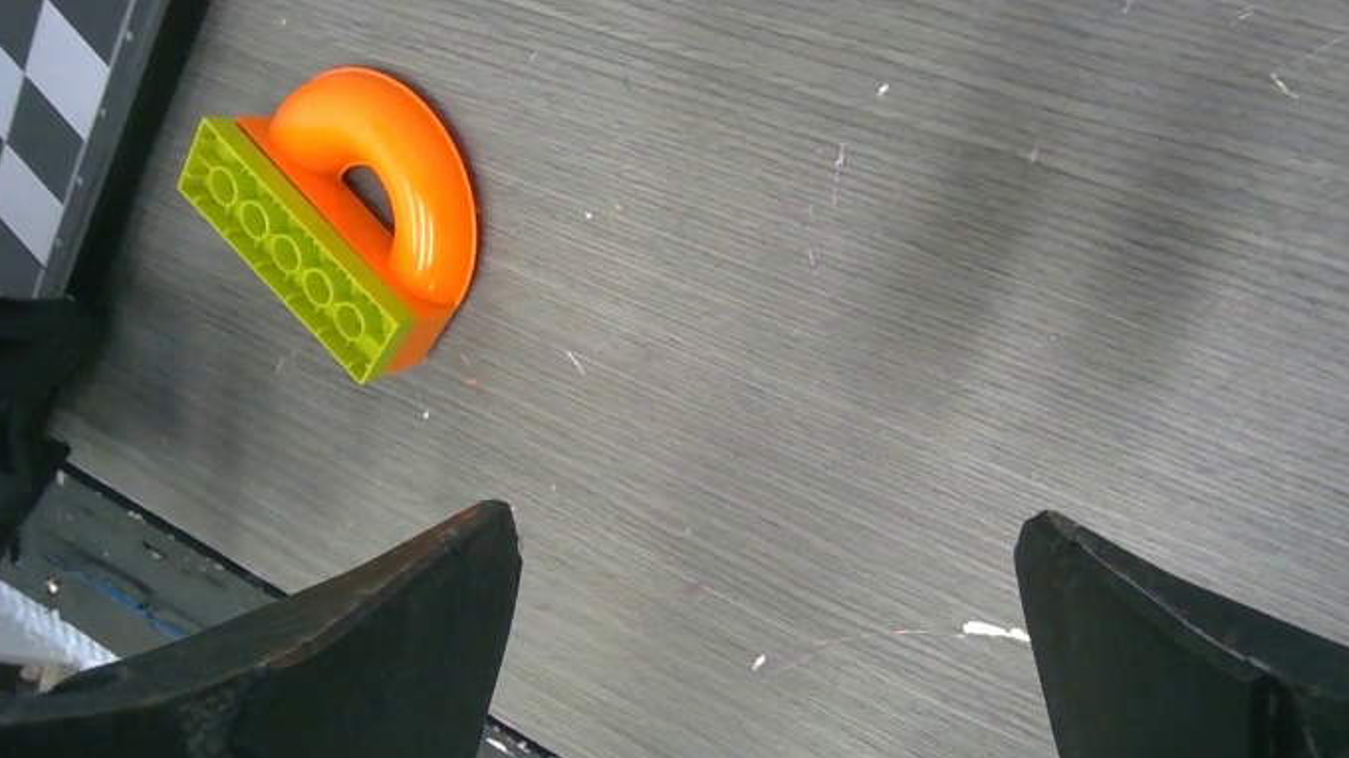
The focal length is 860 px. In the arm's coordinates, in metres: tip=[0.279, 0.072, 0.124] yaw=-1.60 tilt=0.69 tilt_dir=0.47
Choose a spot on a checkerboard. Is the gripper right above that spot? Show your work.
Checkerboard: at (66, 0)
Going straight down, the gripper lands at: (915, 382)
Gap right in the image ≈ -0.312 m
Gap up in the image ≈ 0.121 m
Image right, in the arm's axes = (cos(yaw), sin(yaw)) = (cos(-1.60), sin(-1.60)) = (-0.029, -1.000)
Image up, in the arm's axes = (-sin(yaw), cos(yaw)) = (1.000, -0.029)
Move = gap right · image right + gap up · image up = -0.312 · (-0.029, -1.000) + 0.121 · (1.000, -0.029) = (0.130, 0.308) m
New position = tip + move = (0.279, 0.072) + (0.130, 0.308) = (0.409, 0.380) m
Length of the move = √(0.130² + 0.308²) = 0.334 m
Lined up (within 0.02 m)? 0.334 ≥ 0.02, so no
